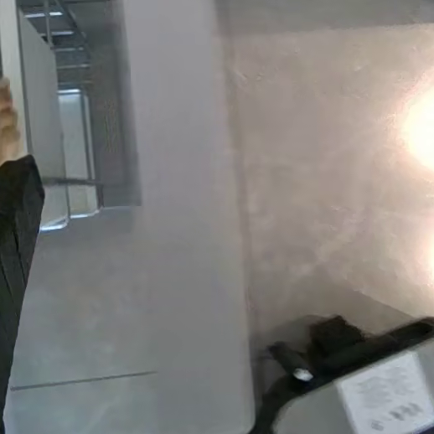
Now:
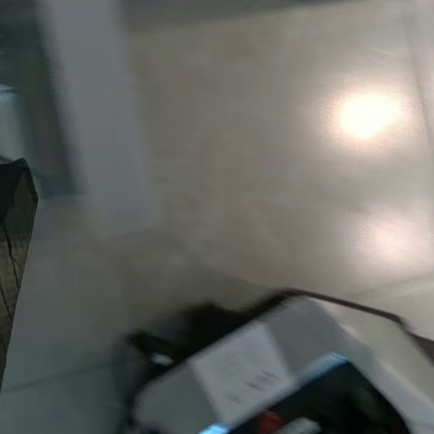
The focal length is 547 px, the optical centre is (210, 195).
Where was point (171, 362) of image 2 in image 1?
[313, 379]
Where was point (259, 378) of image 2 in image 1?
[403, 409]
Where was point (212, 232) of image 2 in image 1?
[343, 245]
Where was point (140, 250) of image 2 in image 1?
[269, 256]
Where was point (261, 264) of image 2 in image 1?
[389, 284]
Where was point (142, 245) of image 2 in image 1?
[271, 250]
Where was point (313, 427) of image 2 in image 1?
out of view
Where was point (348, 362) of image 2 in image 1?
out of view
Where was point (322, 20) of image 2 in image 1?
out of view
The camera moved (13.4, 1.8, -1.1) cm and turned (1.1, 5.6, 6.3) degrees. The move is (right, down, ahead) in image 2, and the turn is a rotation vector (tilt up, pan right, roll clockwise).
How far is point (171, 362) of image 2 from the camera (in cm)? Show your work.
Match in image 1: (313, 379)
Lens distortion: small
With the camera's turn undone = (313, 379) rotated by (-1.1, -5.6, -6.3) degrees = (279, 378)
Disparity in x = 279 - 171 = 108 px
Pixels from centre = 279 - 210 = 69 px
Depth = (focal length * move right - pixels from centre * move ahead) / disparity = (547 * 13.4 - 69 * (-1.1)) / 108 = (7329.8 - (-75.9)) / 108 = 7405.7 / 108 = 68.6 cm
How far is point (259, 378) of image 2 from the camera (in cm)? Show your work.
Match in image 1: (403, 409)
Lens distortion: small
With the camera's turn undone = (403, 409) rotated by (-1.1, -5.6, -6.3) degrees = (368, 395)
Disparity in x = 368 - 259 = 109 px
Pixels from centre = 368 - 210 = 158 px
Depth = (focal length * move right - pixels from centre * move ahead) / disparity = (547 * 13.4 - 158 * (-1.1)) / 109 = (7329.8 - (-173.8)) / 109 = 7503.6 / 109 = 68.8 cm
